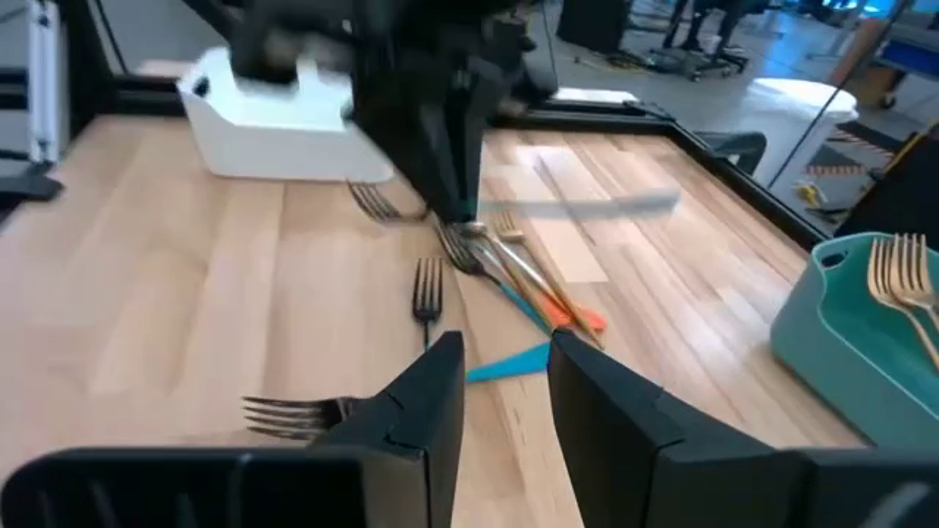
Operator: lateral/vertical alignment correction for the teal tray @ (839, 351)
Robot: right 0.231 m / down 0.103 m
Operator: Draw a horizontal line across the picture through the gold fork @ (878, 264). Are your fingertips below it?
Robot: yes
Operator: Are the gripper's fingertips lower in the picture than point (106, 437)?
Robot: no
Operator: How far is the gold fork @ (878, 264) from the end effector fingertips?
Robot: 0.403 m
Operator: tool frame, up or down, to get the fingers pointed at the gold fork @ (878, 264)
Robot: down
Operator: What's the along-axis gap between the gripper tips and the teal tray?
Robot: 0.172 m
